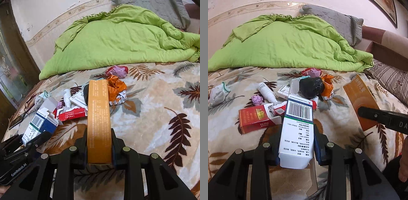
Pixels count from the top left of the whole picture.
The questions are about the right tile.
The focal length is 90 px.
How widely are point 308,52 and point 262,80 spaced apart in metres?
0.362

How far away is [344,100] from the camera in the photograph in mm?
300

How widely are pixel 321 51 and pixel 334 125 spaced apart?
1.811 feet

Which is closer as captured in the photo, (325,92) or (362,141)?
(362,141)

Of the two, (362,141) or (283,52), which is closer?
(362,141)

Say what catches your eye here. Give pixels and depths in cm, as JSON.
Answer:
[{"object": "white-and-blue barcode carton", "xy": [297, 127], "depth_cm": 8.6}, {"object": "black bag wad", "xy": [311, 87], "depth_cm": 24.7}, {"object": "white bottle", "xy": [267, 92], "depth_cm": 24.4}, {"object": "red cigarette pack", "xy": [256, 118], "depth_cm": 16.6}]

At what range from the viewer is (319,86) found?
250mm

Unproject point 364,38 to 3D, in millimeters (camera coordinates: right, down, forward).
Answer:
(658, -694, 763)

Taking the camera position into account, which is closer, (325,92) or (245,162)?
(245,162)

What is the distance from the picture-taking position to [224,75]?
0.323 metres

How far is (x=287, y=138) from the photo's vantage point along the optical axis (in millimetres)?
75

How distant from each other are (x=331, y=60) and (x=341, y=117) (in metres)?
0.451

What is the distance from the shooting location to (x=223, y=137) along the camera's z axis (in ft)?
0.405

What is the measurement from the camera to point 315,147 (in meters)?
0.080

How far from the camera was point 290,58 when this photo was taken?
1.561 ft

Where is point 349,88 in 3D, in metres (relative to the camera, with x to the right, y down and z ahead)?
(0.086, -0.023, 0.182)

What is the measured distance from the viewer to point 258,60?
1.381ft

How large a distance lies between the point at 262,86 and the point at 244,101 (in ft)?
0.235
